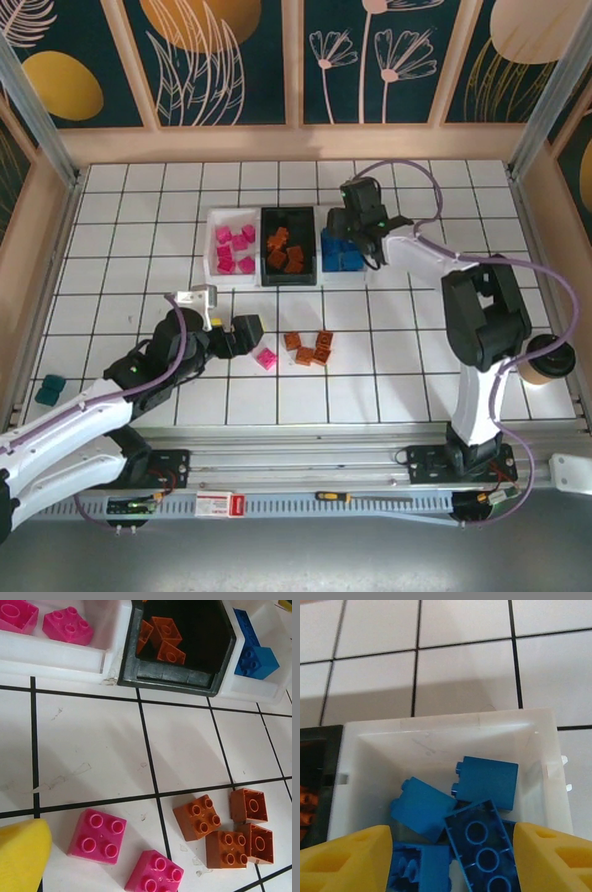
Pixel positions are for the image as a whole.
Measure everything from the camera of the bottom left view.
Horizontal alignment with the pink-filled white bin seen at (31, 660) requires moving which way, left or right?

Left

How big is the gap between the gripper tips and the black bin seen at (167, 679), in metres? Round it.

Around 0.18 metres

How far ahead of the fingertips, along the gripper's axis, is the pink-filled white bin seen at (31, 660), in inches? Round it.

Around 5 inches

